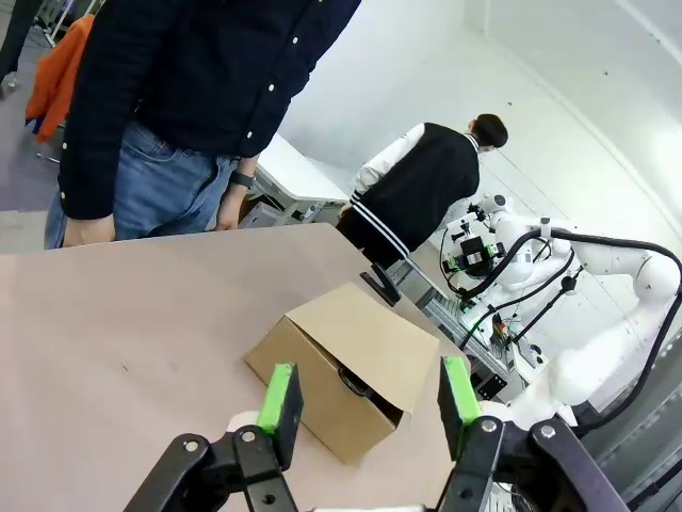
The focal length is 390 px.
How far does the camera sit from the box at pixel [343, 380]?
Close to 0.41 m.
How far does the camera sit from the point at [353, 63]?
Close to 2.22 m.
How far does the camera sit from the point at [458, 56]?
Close to 2.97 m.
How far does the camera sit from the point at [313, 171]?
Close to 1.58 m.
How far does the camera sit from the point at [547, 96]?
Close to 2.80 m.
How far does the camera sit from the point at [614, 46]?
Close to 1.61 m.
